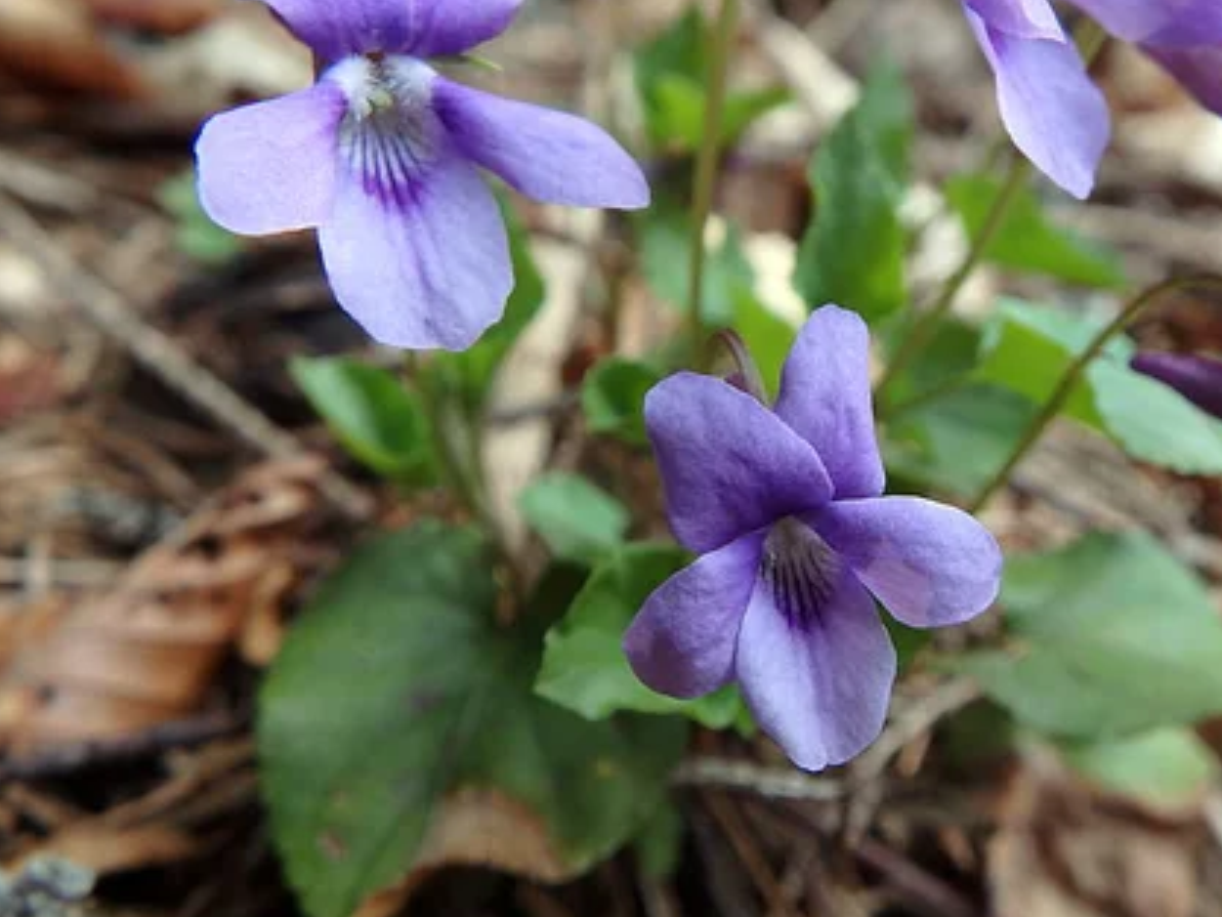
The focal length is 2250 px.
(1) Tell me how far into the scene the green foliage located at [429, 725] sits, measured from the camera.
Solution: 4.7 inches
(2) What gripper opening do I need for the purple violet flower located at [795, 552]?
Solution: 0.7 inches
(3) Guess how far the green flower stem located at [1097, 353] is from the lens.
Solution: 4.4 inches
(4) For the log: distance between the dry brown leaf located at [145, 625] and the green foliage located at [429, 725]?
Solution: 0.8 inches
